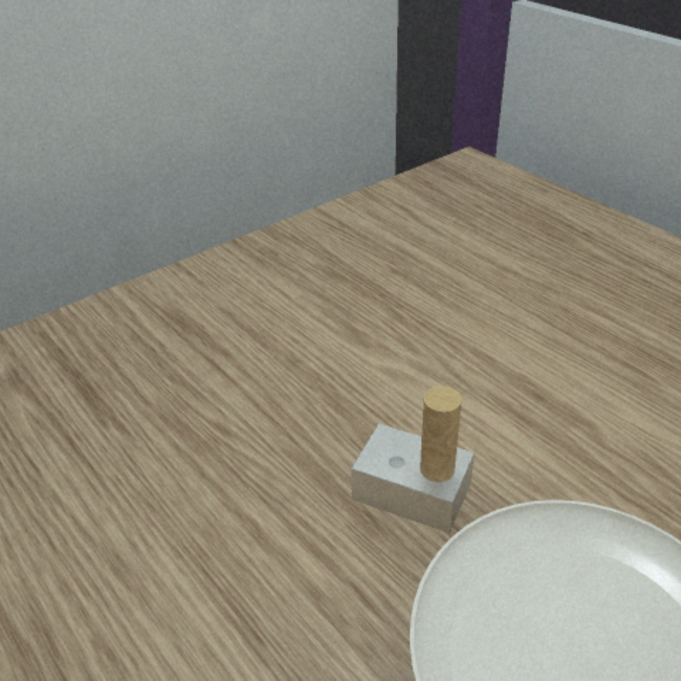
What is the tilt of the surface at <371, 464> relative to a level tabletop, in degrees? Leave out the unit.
0
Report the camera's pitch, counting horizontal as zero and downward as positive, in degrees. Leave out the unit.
38
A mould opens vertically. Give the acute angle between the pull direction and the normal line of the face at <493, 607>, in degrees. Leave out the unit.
0
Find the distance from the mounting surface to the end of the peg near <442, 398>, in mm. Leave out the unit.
61
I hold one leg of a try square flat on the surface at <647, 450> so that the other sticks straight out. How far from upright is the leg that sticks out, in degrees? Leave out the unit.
0
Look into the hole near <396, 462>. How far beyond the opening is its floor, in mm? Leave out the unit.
3
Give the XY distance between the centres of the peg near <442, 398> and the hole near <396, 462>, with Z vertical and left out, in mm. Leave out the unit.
26
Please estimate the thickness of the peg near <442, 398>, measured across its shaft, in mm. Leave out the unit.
22
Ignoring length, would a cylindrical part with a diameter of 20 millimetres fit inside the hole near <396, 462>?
No
